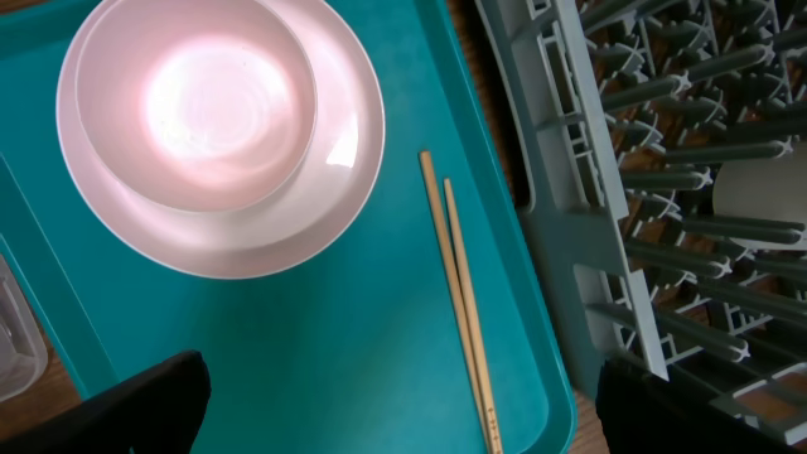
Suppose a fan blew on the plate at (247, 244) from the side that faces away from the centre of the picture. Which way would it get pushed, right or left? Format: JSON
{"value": "right"}
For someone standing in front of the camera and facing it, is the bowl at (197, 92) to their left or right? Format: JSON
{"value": "right"}
